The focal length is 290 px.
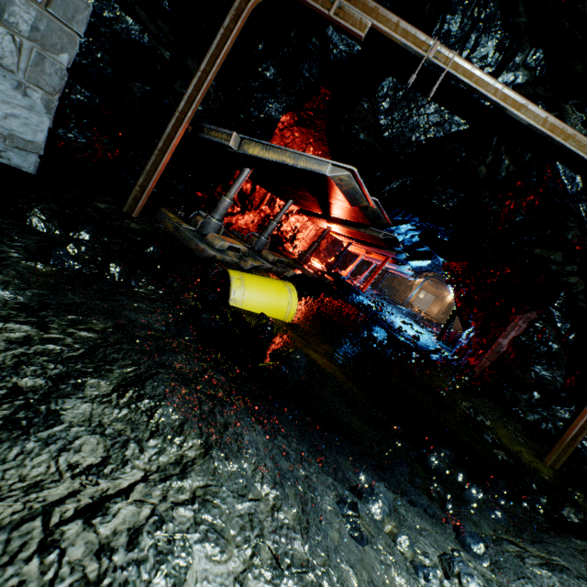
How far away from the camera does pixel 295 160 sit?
4.09 m

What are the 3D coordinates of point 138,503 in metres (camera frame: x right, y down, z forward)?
(-0.56, 0.76, 1.06)

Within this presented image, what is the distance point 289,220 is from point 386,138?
209 inches

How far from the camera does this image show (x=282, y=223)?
1155 centimetres

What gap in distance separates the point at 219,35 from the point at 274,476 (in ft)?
17.2

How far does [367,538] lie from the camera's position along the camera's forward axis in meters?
1.47

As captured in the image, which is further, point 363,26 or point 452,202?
point 452,202

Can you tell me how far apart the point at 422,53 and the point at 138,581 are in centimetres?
553

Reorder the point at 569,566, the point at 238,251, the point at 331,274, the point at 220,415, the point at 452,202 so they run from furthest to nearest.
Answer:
the point at 331,274 > the point at 452,202 > the point at 238,251 > the point at 569,566 > the point at 220,415

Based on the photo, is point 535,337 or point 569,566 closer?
point 569,566

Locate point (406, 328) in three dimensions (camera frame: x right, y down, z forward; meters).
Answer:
(4.33, 1.35, 11.22)

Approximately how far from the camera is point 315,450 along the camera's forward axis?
82.7 inches

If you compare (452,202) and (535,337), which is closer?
(535,337)

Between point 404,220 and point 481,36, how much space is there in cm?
565

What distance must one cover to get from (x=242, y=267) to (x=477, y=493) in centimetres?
490

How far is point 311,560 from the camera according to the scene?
1.20m

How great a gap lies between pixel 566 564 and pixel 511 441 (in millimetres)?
3675

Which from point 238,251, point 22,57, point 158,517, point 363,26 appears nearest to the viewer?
point 158,517

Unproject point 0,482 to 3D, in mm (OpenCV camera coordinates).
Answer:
(-976, 631, 978)

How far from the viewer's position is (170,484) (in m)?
1.19

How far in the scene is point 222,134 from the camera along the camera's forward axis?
4.45 metres

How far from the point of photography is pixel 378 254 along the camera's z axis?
13.3m

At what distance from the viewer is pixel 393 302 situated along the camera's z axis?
74.1 feet
